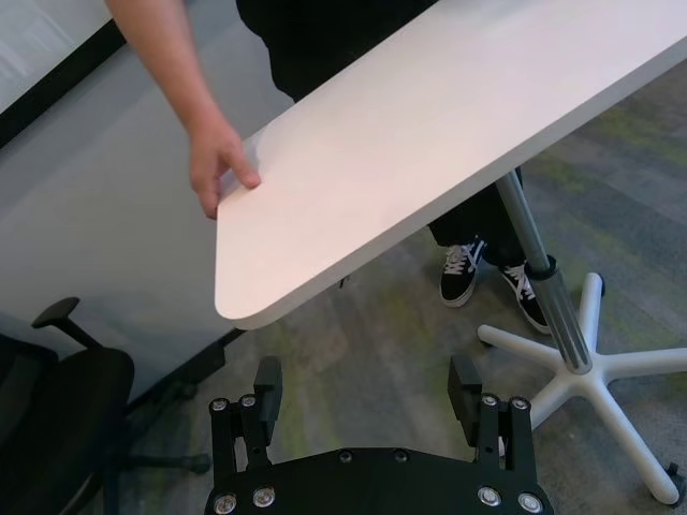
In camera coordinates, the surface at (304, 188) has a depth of 16.3 inches.
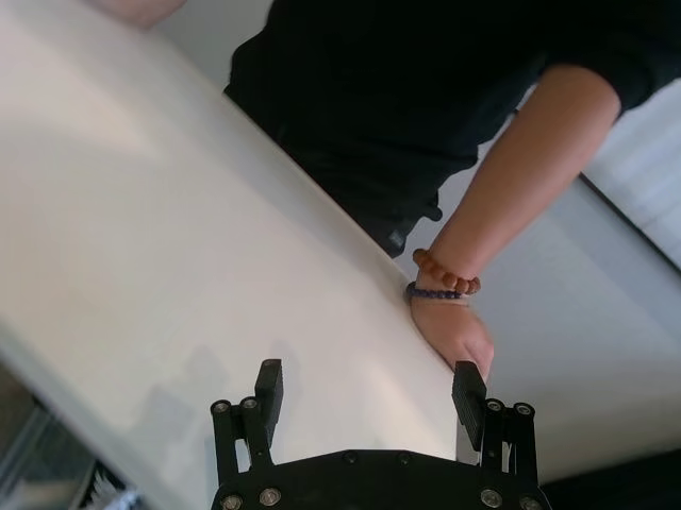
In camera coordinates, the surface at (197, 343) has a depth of 8.7 inches.
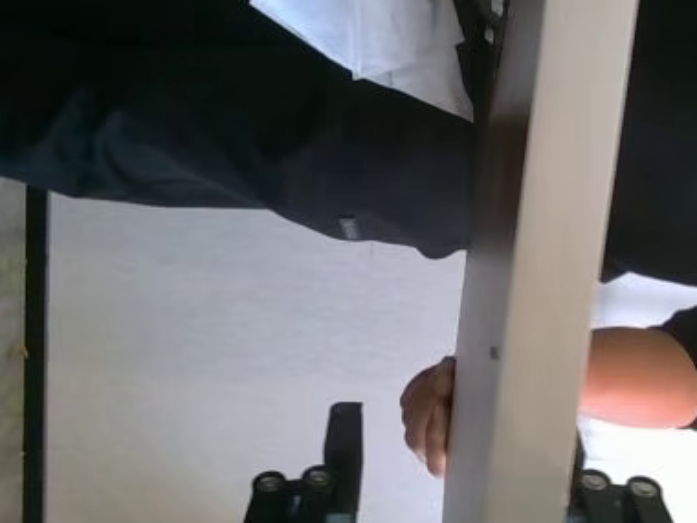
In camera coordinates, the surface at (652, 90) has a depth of 20.8 inches.
